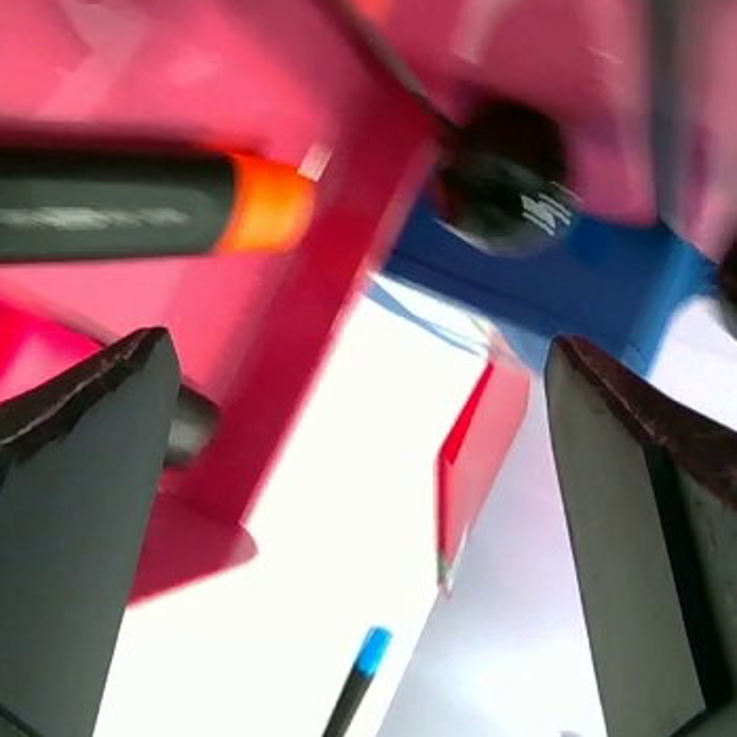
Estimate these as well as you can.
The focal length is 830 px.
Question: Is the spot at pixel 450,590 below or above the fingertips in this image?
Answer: below

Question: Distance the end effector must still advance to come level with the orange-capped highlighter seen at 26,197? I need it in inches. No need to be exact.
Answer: 1 inch

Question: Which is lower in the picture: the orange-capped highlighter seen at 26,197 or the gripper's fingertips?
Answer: the gripper's fingertips

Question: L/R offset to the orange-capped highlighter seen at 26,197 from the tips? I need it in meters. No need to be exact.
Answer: 0.06 meters to the left

